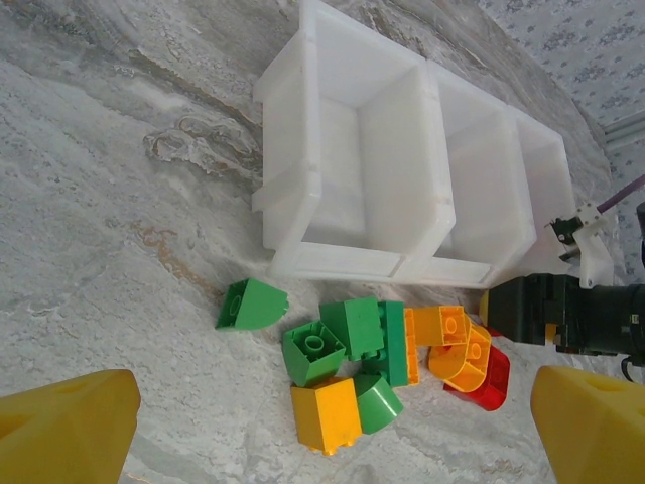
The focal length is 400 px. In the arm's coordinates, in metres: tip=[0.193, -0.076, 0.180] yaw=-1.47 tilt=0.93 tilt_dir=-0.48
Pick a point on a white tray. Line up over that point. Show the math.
White tray: at (293, 151)
Where the gripper would land: (156, 372)
Error right in the picture ≈ 0.051 m
Error up in the picture ≈ 0.131 m
Picture right, in the arm's axes = (cos(yaw), sin(yaw)) = (cos(-1.47), sin(-1.47)) = (0.101, -0.995)
Picture up, in the arm's axes = (-sin(yaw), cos(yaw)) = (0.995, 0.101)
Move = error right * picture right + error up * picture up = 0.051 * (0.101, -0.995) + 0.131 * (0.995, 0.101) = (0.135, -0.038) m
Goal = tip + move = (0.193, -0.076) + (0.135, -0.038) = (0.328, -0.114) m
Length of the move = sqrt(0.135^2 + (-0.038)^2) = 0.140 m
Lined up to begin with (within 0.02 m)? 0.140 >= 0.02, so no
